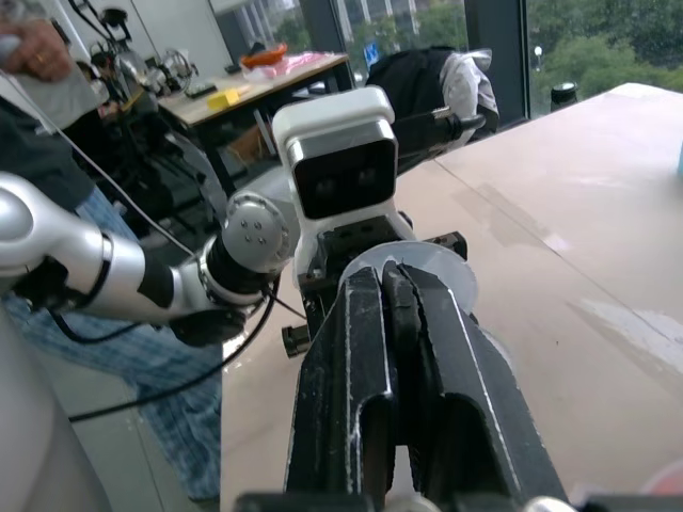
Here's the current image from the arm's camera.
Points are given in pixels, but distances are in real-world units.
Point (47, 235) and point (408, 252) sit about 23.7 centimeters from each other.
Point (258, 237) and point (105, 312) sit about 13.3 centimeters from each other.
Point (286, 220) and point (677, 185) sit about 44.2 centimeters from each other.
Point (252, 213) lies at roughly 28.6 centimeters from the camera.
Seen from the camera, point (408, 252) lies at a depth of 15.6 centimeters.
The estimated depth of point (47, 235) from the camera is 26.4 centimeters.
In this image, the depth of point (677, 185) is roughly 45.1 centimeters.
